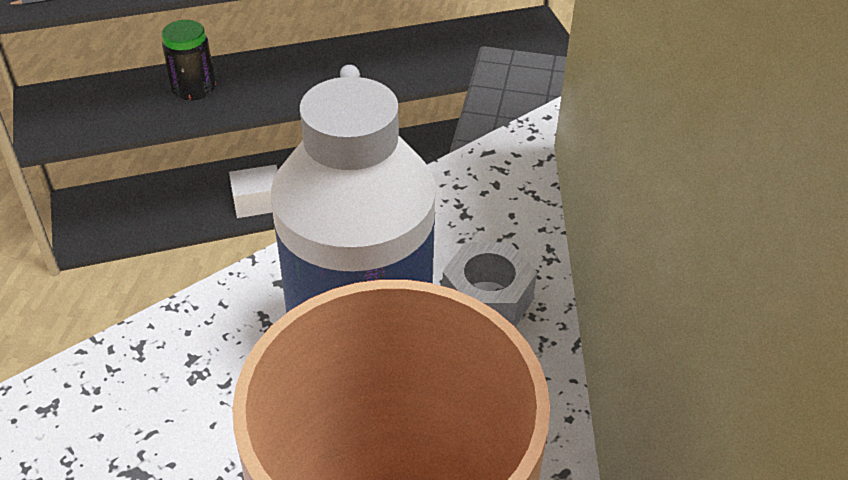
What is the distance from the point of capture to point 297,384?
0.831 ft

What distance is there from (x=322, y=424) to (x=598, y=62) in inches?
6.43

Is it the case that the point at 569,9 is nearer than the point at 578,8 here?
No

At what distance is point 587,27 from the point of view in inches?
14.44

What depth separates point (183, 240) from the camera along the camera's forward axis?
153.8cm

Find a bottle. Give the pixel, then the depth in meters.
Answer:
[351,195], 0.294 meters

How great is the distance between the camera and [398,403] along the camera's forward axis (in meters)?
0.280

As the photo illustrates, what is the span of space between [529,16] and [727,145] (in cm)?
147.8

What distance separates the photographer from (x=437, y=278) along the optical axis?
39.3 centimetres

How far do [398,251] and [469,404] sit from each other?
0.060 m

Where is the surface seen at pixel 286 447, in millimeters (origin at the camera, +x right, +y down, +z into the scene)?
(-38, 57, 263)

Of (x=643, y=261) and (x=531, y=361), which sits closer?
(x=531, y=361)

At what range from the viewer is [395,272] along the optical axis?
311mm

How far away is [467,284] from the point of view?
1.206 feet

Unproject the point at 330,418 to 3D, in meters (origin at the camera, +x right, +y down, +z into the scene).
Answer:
(-0.027, 0.052, 0.276)

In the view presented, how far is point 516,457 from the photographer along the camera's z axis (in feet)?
0.831

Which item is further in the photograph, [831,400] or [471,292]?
[471,292]
